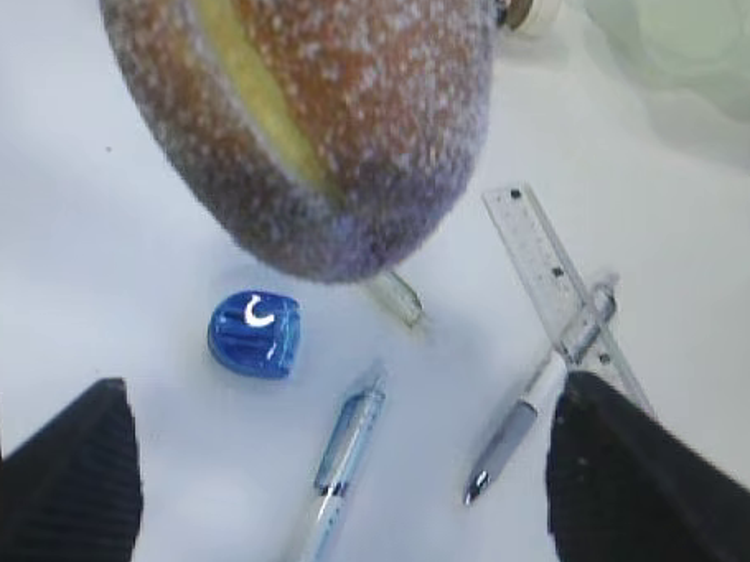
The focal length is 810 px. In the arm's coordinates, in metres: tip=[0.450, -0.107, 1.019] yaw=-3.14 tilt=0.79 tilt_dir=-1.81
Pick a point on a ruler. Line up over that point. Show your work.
Ruler: pixel (561, 295)
Where the gripper would land: (199, 471)
Gap right in the image ≈ 0.183 m
Gap up in the image ≈ 0.087 m
Image right, in the arm's axes = (cos(yaw), sin(yaw)) = (cos(-3.14), sin(-3.14)) = (-1.000, -0.002)
Image up, in the arm's axes = (-sin(yaw), cos(yaw)) = (0.002, -1.000)
Move = gap right × image right + gap up × image up = 0.183 × (-1.000, -0.002) + 0.087 × (0.002, -1.000) = (-0.183, -0.087) m
New position = tip + move = (0.450, -0.107) + (-0.183, -0.087) = (0.267, -0.194) m
Distance to move = √((-0.183)² + (-0.087)²) = 0.203 m
Lined up to begin with (within 0.02 m)? 0.203 ≥ 0.02, so no
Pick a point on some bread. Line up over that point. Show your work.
Bread: pixel (300, 10)
Where the gripper would land: (199, 471)
Gap right in the image ≈ -0.010 m (as if seen from straight overhead; perspective puts the point's pixel right of the landing spot)
Gap up in the image ≈ 0.052 m
Image right, in the arm's axes = (cos(yaw), sin(yaw)) = (cos(-3.14), sin(-3.14)) = (-1.000, -0.002)
Image up, in the arm's axes = (-sin(yaw), cos(yaw)) = (0.002, -1.000)
Move = gap right × image right + gap up × image up = -0.010 × (-1.000, -0.002) + 0.052 × (0.002, -1.000) = (0.010, -0.052) m
New position = tip + move = (0.450, -0.107) + (0.010, -0.052) = (0.460, -0.159) m
Distance to move = √(0.010² + (-0.052)²) = 0.053 m
Lined up to begin with (within 0.02 m)? 0.053 ≥ 0.02, so no
